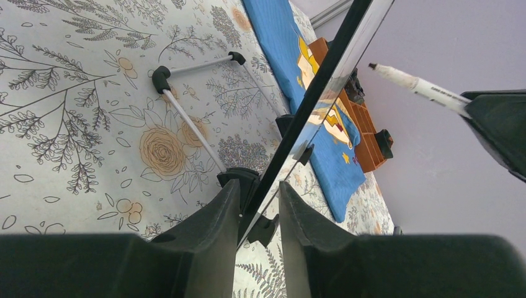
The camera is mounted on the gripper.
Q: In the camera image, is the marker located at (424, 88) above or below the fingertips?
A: above
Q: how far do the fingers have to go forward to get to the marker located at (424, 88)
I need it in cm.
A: 6.1
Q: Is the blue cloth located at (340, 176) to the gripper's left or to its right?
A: right
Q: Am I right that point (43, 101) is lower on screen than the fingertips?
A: no
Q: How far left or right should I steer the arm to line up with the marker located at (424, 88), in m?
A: 0.107 right
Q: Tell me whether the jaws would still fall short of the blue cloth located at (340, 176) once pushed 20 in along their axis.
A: no
